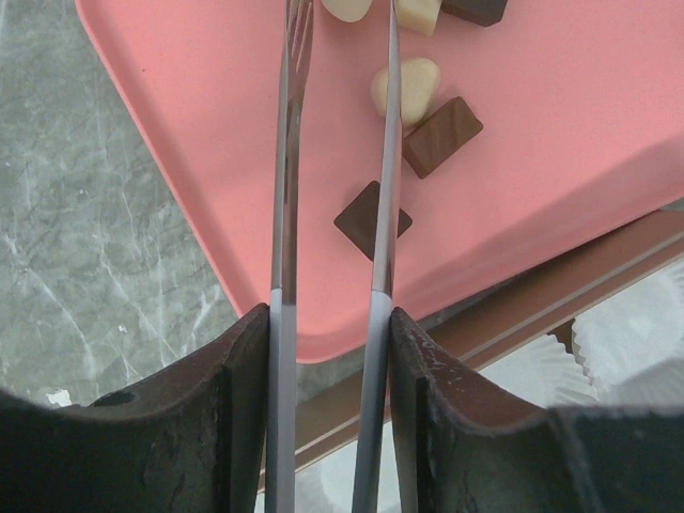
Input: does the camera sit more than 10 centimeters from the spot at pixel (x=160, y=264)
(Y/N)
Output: Y
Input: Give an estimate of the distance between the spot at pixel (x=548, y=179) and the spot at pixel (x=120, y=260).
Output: About 21.7 centimeters apart.
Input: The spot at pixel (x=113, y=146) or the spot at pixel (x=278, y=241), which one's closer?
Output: The spot at pixel (x=278, y=241) is nearer the lens.
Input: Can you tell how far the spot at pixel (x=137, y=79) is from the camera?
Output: It's roughly 21.7 centimeters from the lens.
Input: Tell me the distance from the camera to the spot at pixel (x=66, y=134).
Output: Roughly 22.6 centimeters from the viewpoint.
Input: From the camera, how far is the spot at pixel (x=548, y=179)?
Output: It's 22.2 centimeters away.
